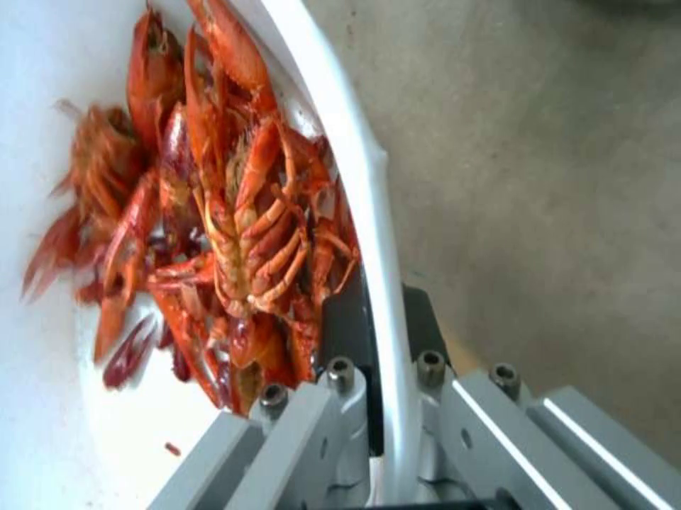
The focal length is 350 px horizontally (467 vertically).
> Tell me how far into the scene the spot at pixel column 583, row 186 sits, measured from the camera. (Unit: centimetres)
Approximately 85 cm
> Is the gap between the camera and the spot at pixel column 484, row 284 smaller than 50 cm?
No
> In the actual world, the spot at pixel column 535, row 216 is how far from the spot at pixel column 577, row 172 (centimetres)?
Approximately 12 cm
